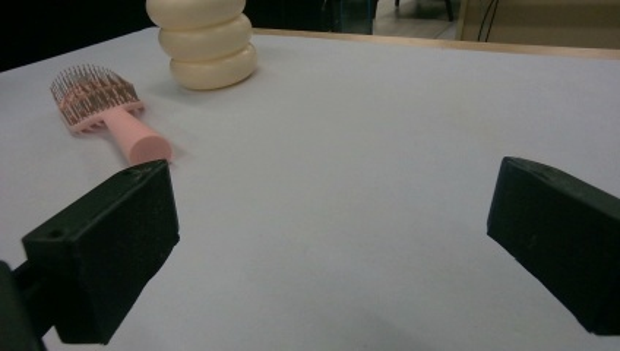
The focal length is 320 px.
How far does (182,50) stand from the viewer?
329 mm

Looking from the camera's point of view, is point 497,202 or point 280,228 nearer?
point 497,202

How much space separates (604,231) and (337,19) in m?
1.720

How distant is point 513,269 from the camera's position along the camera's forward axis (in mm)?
144

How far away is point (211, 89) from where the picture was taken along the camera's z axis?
1.183 ft

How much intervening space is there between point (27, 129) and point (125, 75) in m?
0.147

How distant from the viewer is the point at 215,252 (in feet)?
0.571

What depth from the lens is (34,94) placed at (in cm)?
41.4

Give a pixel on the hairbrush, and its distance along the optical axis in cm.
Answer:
(110, 116), 28.1 cm

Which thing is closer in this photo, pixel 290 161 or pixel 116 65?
pixel 290 161

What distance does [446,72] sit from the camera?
0.327 metres

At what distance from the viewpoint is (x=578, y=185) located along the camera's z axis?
0.235ft

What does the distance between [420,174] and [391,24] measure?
3341 mm

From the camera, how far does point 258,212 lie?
195 mm

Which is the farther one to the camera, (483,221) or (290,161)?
(290,161)

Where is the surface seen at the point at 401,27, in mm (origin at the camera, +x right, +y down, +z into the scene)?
(863, -1393, 2974)

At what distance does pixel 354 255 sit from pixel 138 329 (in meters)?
0.107

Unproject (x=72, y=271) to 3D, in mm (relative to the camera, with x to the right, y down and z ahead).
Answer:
(-42, 17, 55)
